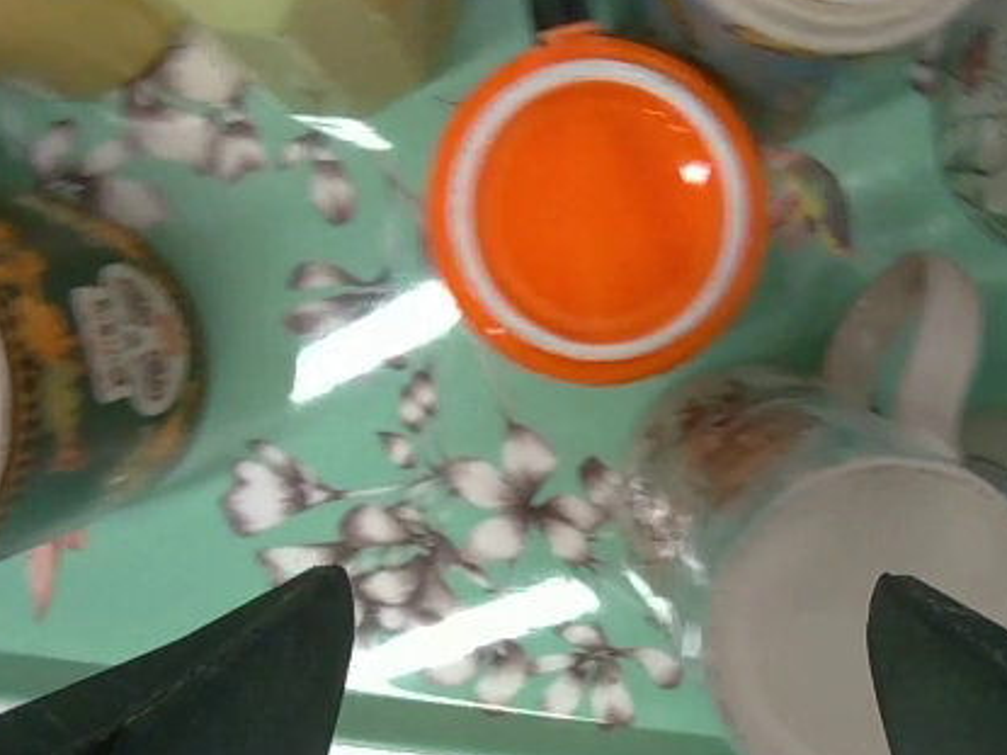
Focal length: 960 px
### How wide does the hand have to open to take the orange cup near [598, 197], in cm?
8 centimetres.

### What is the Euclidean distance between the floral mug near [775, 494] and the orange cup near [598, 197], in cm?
9 centimetres.

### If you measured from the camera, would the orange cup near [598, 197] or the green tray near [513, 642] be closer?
The orange cup.

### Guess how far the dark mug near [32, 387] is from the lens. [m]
0.21 metres.

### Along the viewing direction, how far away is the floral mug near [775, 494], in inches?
7 inches.

